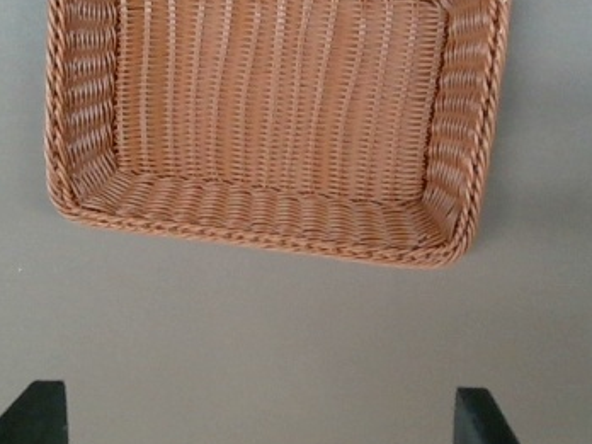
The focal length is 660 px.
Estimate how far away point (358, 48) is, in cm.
54.9
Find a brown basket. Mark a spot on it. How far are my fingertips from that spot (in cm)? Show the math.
Where the fingertips would meet: pixel (261, 423), depth: about 16.4 cm
Brown basket: pixel (266, 85), depth: about 56.0 cm
Ahead = object depth - fingertip depth = 56.0 - 16.4 = 39.6 cm
Right of the fingertips: about -2.1 cm
Down from the fingertips: about -13.7 cm
Straight-line distance = sqrt(ahead^2 + right^2 + down^2) = sqrt(39.6^2 + (-2.1)^2 + (-13.7)^2) = 42.0 cm
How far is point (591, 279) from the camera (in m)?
0.587
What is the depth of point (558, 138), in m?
0.563
